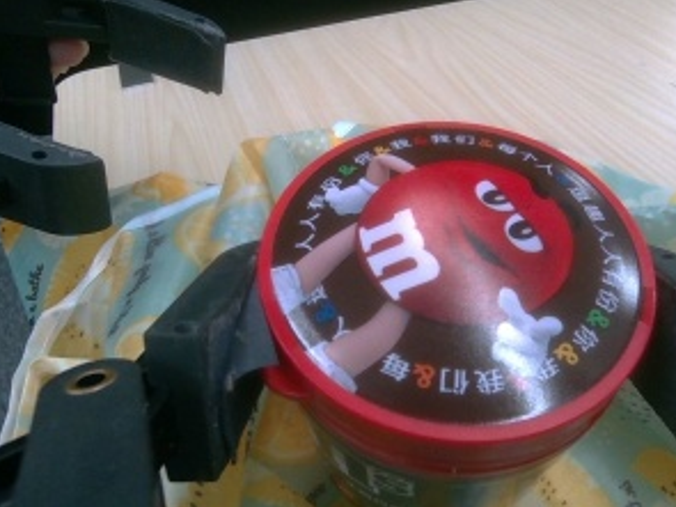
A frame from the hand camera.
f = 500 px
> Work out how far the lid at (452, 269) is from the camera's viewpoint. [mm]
It's roughly 67 mm from the lens.
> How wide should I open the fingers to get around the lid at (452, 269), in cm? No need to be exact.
That'd be about 5 cm.
